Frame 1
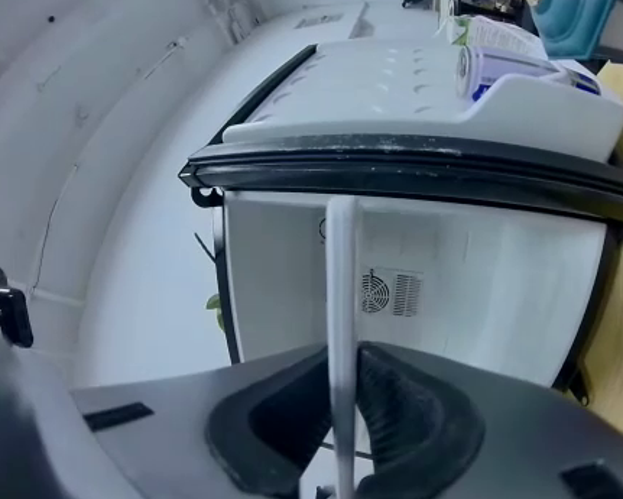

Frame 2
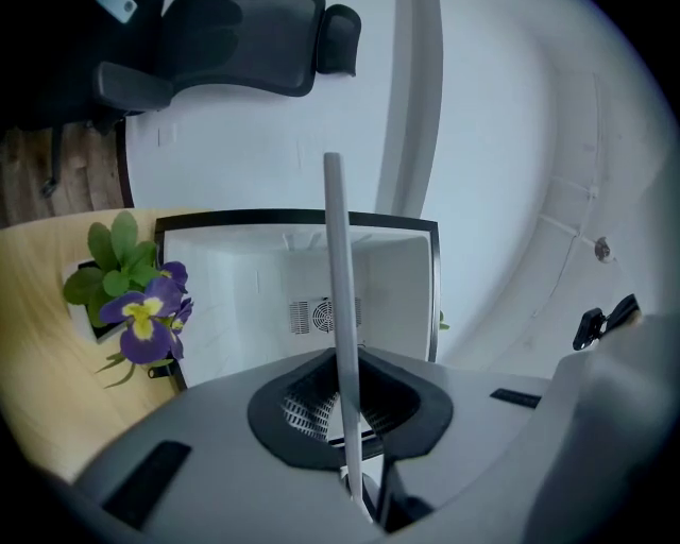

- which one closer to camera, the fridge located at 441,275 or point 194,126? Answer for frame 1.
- the fridge located at 441,275
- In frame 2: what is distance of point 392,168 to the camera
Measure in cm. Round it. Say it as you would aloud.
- sixty-four centimetres
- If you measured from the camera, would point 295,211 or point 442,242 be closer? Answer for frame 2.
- point 295,211
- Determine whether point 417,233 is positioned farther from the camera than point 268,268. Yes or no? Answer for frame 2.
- no
